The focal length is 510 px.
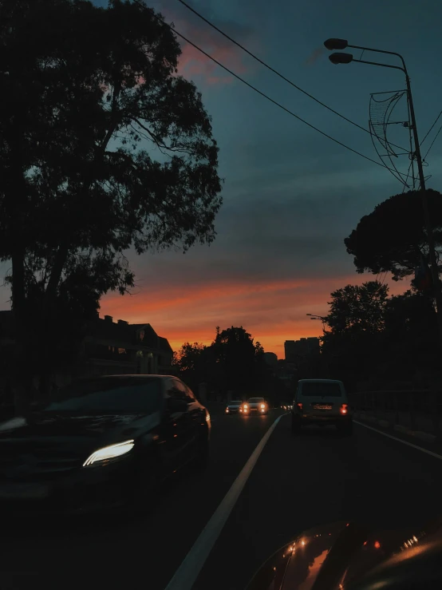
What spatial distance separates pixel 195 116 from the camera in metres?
20.7

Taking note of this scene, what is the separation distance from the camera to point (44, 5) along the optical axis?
1675cm

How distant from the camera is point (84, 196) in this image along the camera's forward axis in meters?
16.3

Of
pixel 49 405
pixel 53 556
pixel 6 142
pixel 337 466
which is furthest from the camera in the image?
pixel 6 142

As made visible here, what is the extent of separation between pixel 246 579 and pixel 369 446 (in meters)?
8.91

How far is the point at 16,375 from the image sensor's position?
17.3 m

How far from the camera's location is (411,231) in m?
36.8

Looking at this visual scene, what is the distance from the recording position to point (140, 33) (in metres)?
19.2

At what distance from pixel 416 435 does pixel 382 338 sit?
31.1 meters

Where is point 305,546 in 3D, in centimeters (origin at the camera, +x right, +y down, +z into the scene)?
(44, 129, 262)

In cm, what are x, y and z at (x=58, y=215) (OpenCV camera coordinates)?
(-496, -241, 1558)

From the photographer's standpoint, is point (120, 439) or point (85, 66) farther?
point (85, 66)

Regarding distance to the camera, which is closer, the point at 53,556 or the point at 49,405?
the point at 53,556

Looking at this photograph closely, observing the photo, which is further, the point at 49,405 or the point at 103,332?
the point at 103,332

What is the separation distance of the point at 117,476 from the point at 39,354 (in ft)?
44.8

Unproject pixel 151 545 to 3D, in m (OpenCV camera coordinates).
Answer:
(-0.60, 2.17, 4.41)

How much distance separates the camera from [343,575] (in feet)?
6.63

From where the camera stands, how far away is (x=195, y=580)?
3.68 meters

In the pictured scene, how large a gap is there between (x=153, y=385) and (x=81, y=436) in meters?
1.90

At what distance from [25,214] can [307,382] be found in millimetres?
9973

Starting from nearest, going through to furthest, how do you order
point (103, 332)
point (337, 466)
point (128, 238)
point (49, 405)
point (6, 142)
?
point (49, 405) → point (337, 466) → point (6, 142) → point (128, 238) → point (103, 332)

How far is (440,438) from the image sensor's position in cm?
1241

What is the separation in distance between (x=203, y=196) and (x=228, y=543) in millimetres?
17687
